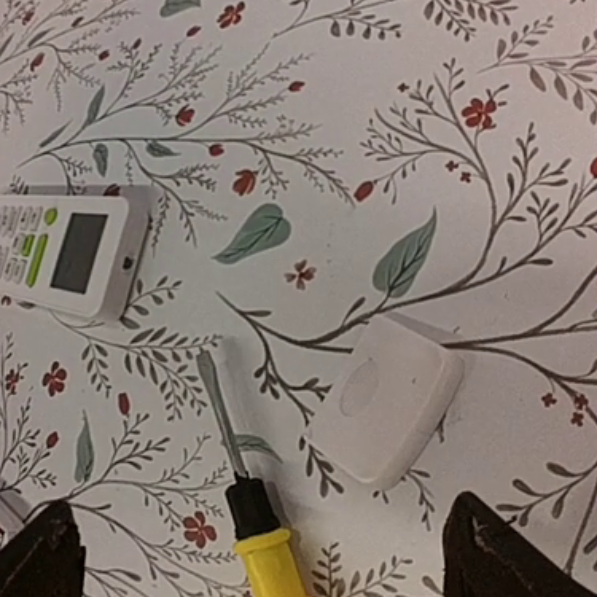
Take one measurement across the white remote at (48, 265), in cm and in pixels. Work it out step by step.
Actual size ~ 5.4 cm
Endpoints: (38, 303), (67, 195)
Apparent size = sqrt((67 - 38)**2 + (303 - 195)**2) = 112 px
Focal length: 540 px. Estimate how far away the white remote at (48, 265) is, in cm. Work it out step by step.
Depth = focal length * actual size / apparent size = 540 * 5.4 / 112 = 26.0 cm
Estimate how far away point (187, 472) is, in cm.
19.2
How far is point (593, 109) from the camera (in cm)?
15.6
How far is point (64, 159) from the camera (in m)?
0.29
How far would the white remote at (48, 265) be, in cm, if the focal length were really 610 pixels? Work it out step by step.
Depth = focal length * actual size / apparent size = 610 * 5.4 / 112 = 29.4 cm
